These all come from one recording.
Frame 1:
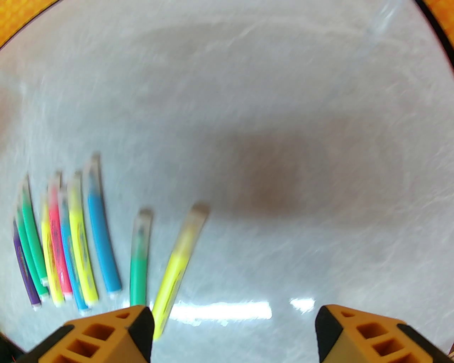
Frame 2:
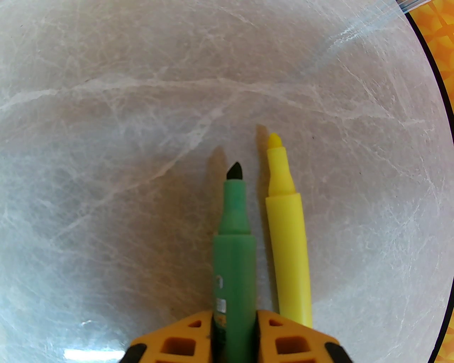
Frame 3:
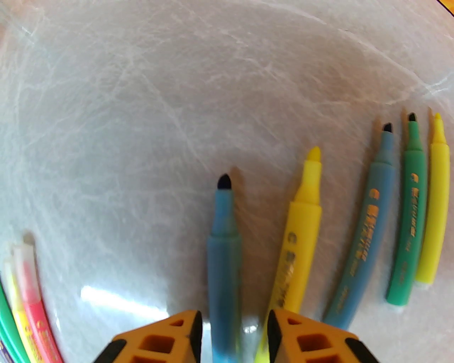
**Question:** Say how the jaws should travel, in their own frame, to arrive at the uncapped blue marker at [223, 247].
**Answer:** left: 0.2 in; up: 0.8 in; forward: 0.7 in

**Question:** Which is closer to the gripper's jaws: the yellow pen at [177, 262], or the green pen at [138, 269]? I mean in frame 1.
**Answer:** the yellow pen

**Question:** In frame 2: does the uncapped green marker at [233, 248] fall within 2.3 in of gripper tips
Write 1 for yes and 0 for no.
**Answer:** 1

